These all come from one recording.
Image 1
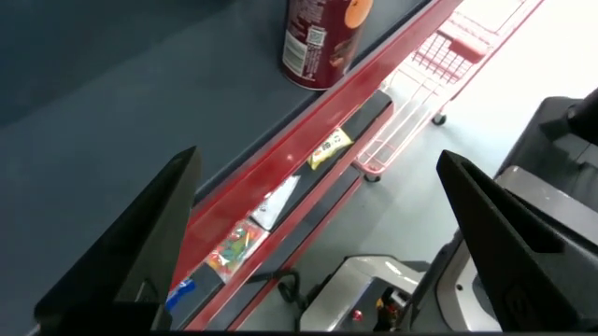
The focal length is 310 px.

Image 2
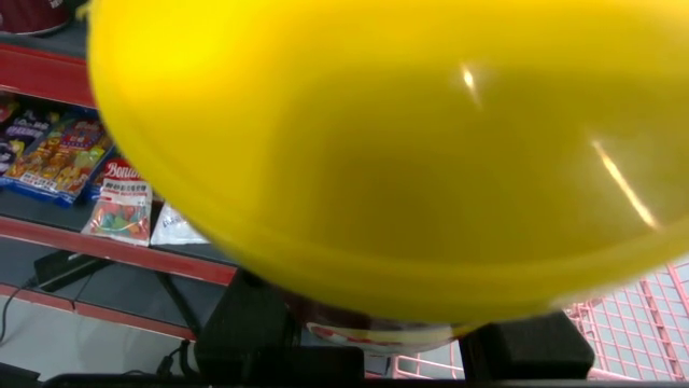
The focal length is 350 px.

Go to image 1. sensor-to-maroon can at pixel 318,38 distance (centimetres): 24.0
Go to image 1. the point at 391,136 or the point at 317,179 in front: point at 317,179
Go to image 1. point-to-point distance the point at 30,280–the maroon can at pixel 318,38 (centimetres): 25.0
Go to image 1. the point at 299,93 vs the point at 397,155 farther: point at 397,155
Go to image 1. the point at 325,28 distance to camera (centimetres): 23.2
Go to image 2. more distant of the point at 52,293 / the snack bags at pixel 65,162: point at 52,293
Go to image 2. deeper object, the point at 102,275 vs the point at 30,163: point at 102,275
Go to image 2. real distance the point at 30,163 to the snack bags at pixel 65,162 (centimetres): 6.2
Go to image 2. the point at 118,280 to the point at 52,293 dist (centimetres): 17.3
